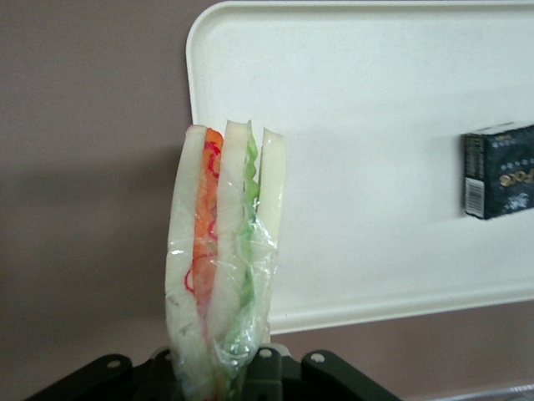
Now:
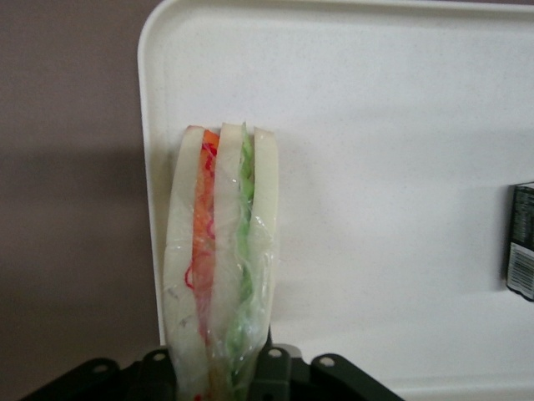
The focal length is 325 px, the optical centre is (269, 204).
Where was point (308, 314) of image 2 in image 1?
[318, 245]
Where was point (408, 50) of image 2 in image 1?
[379, 37]
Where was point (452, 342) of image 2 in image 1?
[429, 260]
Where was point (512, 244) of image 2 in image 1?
[466, 178]
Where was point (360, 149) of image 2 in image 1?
[348, 113]
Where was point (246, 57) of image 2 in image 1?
[261, 49]
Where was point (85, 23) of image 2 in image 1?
[143, 31]
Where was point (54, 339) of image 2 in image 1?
[124, 278]
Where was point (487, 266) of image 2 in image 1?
[450, 198]
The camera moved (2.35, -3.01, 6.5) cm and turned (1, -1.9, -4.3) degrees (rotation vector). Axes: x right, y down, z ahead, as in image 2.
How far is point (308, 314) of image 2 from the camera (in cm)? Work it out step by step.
Same point in image 1: (318, 245)
Lens distortion: small
Corrected for the turn = (318, 245) rotated by (-1, 1.9, 4.3) degrees = (326, 255)
Disparity in y = 255 - 314 = -59 px
Pixels from centre = 255 - 204 = 51 px
Depth = (focal length × move down - pixels from centre × move ahead) / disparity = (325 × (-3.01) - 51 × 6.5) / (-59) = (-978.25 - 331.5) / (-59) = -1309.75 / (-59) = 22.2 cm
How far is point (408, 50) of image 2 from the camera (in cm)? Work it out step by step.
Same point in image 1: (379, 37)
Lens distortion: small
Corrected for the turn = (379, 37) rotated by (-1, 1.9, 4.3) degrees = (402, 51)
Disparity in x = 402 - 408 = -6 px, too small to triangulate
Depth ≈ 18.2 cm
